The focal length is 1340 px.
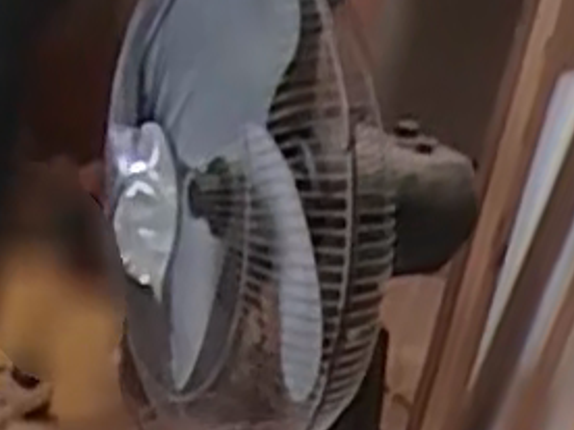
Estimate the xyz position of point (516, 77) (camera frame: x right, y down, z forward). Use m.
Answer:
(0.207, -0.124, 1.201)

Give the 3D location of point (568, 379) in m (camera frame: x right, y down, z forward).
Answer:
(0.261, 0.152, 1.217)

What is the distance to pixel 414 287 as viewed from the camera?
176.4cm

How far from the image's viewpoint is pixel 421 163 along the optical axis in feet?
3.519

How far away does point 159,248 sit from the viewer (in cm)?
97.4

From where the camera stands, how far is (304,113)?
92.7 centimetres

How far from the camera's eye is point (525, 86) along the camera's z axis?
1199mm

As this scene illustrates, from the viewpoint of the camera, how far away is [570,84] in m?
1.329

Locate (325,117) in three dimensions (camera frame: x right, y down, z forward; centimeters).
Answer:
(2.6, -6.5, 90.1)

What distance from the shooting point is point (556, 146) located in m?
1.286

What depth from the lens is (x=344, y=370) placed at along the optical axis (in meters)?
0.916

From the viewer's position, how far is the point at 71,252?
4.679ft

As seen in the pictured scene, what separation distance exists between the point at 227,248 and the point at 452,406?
1.519 ft
